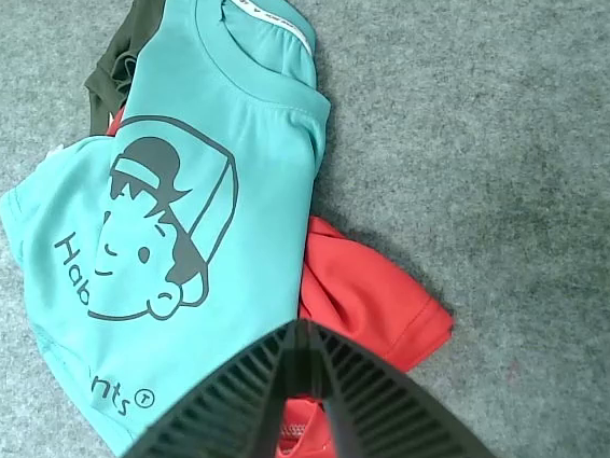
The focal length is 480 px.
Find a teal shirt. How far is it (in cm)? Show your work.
Location: (156, 235)
Edges: (54, 373), (311, 58)
Span in the image = sqrt((311 - 54)^2 + (373 - 58)^2) = 407 px
Actual span: about 27.0 cm
Depth = focal length * actual span / span in the image = 480 * 27.0 / 407 = 31.8 cm
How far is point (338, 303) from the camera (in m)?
0.265
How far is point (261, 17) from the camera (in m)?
0.325
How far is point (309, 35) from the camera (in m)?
0.328
